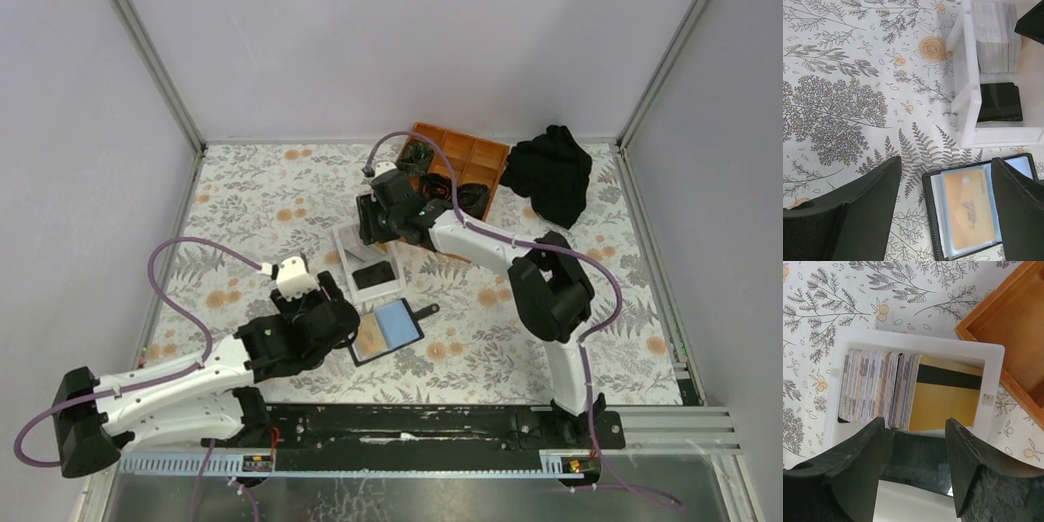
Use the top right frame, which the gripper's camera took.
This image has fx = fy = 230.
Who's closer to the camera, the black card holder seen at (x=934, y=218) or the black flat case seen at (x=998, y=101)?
The black card holder.

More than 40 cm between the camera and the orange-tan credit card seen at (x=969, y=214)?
Nope.

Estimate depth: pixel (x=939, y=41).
32.7 cm.

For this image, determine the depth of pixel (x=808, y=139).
27.8 cm.

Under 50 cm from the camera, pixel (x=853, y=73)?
Yep.

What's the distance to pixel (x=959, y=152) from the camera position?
29.6 cm.

